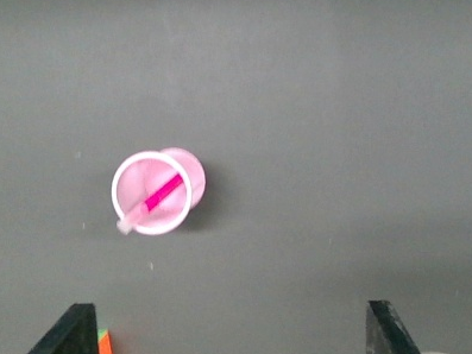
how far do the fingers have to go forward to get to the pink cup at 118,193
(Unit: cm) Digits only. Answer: 34.6
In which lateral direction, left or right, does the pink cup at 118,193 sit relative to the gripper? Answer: left
